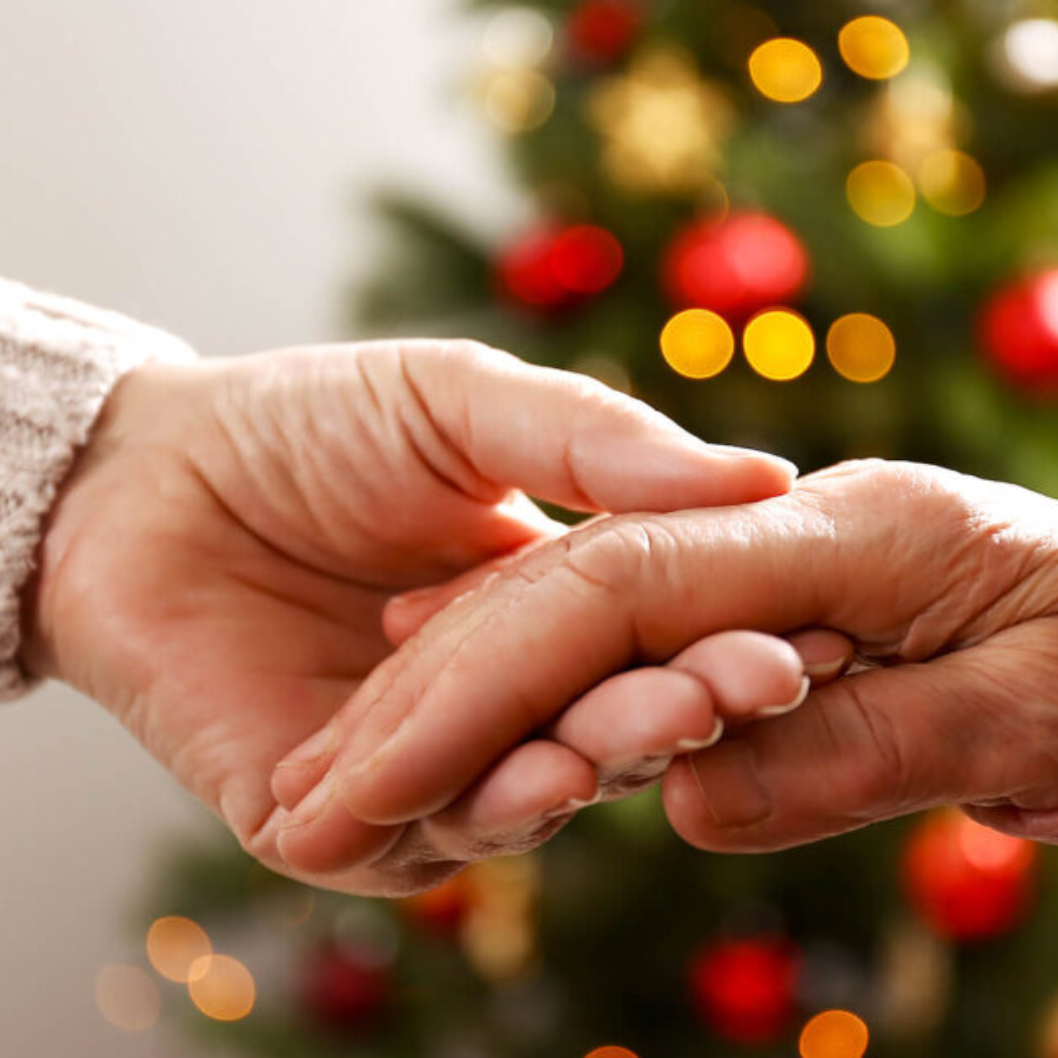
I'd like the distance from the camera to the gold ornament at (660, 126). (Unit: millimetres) around 819 mm
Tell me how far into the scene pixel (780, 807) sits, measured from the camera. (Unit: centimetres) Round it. around 44 cm
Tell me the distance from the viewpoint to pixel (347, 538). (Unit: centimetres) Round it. around 58 cm
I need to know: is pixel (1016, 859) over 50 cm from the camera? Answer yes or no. yes
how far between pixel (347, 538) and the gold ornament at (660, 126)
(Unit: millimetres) around 320 mm
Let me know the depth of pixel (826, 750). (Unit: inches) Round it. around 18 in
